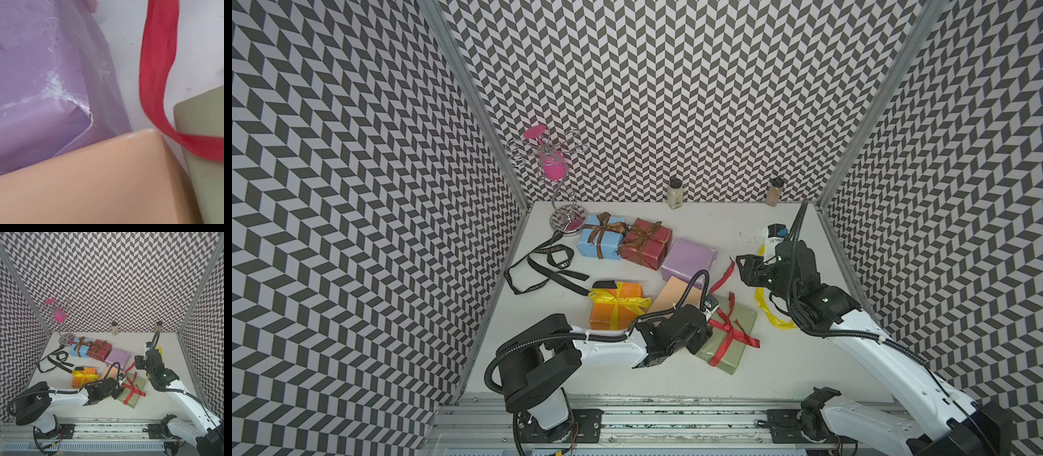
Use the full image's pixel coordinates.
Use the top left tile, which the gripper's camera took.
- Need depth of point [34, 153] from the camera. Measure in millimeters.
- 165 millimeters
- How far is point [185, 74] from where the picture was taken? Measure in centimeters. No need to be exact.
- 23 centimeters
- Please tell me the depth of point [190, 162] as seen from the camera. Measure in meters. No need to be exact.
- 0.12 meters
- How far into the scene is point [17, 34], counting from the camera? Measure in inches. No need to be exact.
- 7 inches
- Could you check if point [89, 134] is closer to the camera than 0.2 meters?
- yes
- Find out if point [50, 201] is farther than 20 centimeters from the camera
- no
